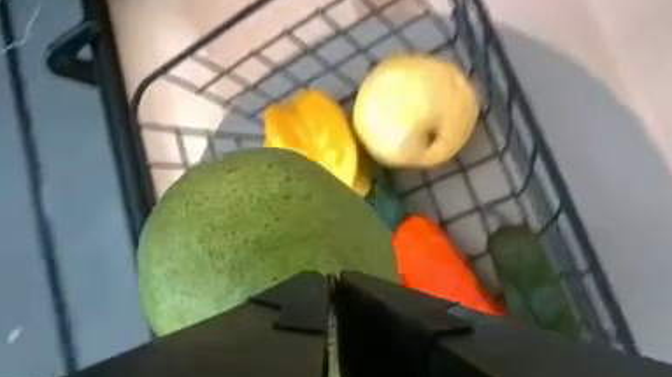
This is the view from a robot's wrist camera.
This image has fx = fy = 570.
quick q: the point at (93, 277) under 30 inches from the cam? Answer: No.
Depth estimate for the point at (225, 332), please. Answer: Around 62 millimetres.
